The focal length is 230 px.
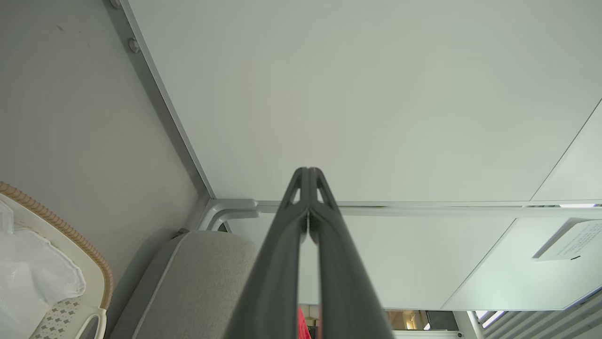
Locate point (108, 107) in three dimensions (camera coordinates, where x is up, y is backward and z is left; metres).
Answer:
(0.124, -0.518, 0.452)

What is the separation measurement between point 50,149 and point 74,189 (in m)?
0.089

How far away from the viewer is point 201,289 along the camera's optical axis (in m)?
0.509

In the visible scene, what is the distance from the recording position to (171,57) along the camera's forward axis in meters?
0.543

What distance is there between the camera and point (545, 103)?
53.4 cm

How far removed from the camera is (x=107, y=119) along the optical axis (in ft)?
1.686

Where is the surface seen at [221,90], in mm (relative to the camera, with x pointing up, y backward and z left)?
(182, -589, 207)

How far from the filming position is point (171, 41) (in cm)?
52.1

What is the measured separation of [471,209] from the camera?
30.53 inches

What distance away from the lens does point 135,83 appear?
1.948ft

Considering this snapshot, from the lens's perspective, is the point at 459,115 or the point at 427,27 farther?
the point at 459,115

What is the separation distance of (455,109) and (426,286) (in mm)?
1025

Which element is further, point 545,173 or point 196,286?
point 545,173

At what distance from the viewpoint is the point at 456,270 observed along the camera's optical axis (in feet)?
3.421

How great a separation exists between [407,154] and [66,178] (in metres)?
0.810

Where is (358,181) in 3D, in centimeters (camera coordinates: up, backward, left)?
(-6.6, -75.2, -18.5)

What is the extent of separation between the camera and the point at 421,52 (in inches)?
19.40

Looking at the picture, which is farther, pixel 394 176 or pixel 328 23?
pixel 394 176

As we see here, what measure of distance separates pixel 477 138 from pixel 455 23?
0.315 meters

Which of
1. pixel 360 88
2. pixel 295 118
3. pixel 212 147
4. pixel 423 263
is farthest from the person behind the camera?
pixel 423 263

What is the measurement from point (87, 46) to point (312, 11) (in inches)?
19.02

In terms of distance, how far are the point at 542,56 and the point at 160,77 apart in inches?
35.31

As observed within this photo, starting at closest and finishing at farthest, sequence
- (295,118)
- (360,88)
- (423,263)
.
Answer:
(360,88) → (295,118) → (423,263)
